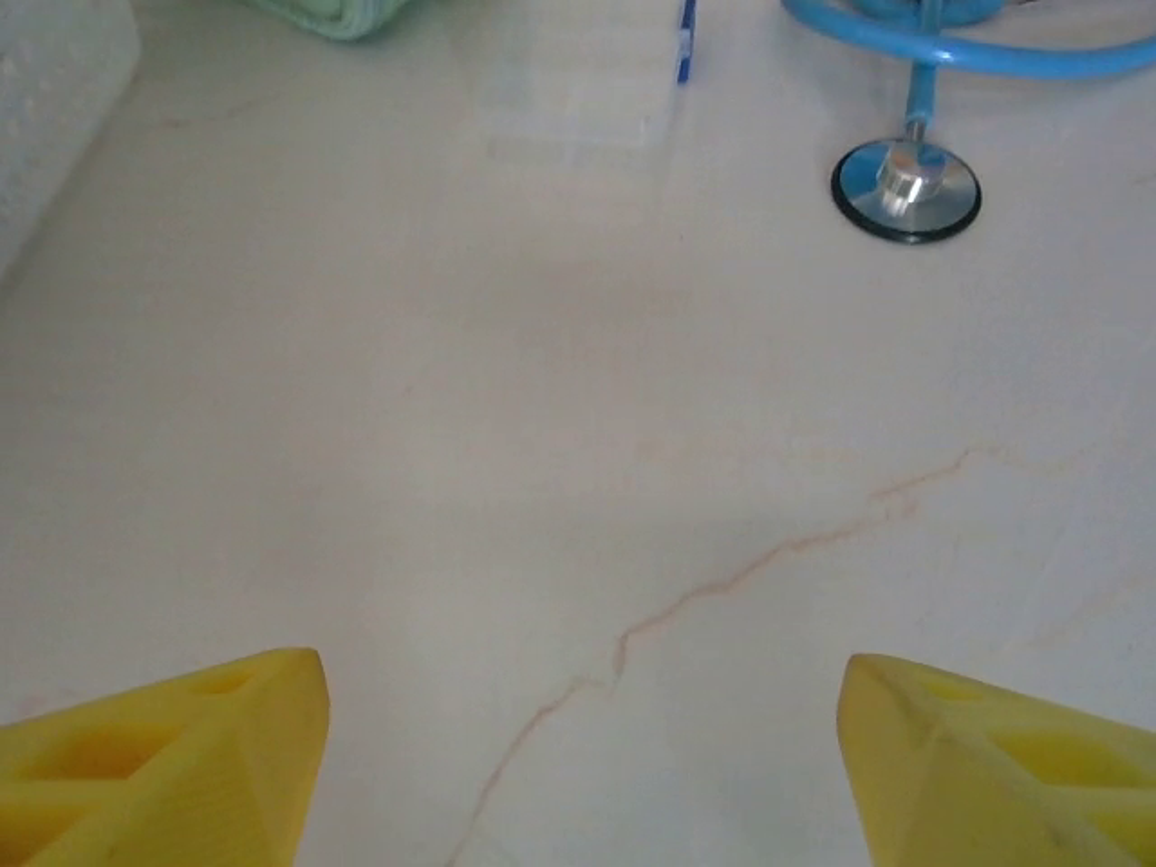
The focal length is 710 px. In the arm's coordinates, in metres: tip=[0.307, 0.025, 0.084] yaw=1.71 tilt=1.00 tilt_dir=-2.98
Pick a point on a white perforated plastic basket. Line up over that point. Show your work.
White perforated plastic basket: at (69, 53)
Where the gripper would land: (596, 749)
Offset right in the image ≈ -0.170 m
Offset up in the image ≈ 0.204 m
Image right, in the arm's axes = (cos(yaw), sin(yaw)) = (cos(1.71), sin(1.71)) = (-0.139, 0.990)
Image up, in the arm's axes = (-sin(yaw), cos(yaw)) = (-0.990, -0.139)
Move = offset right · image right + offset up · image up = -0.170 · (-0.139, 0.990) + 0.204 · (-0.990, -0.139) = (-0.178, -0.197) m
Target = tip + move = (0.307, 0.025) + (-0.178, -0.197) = (0.129, -0.172) m
Distance to move = √((-0.178)² + (-0.197)²) = 0.266 m
Lined up before moving (within 0.02 m)? 0.266 ≥ 0.02, so no
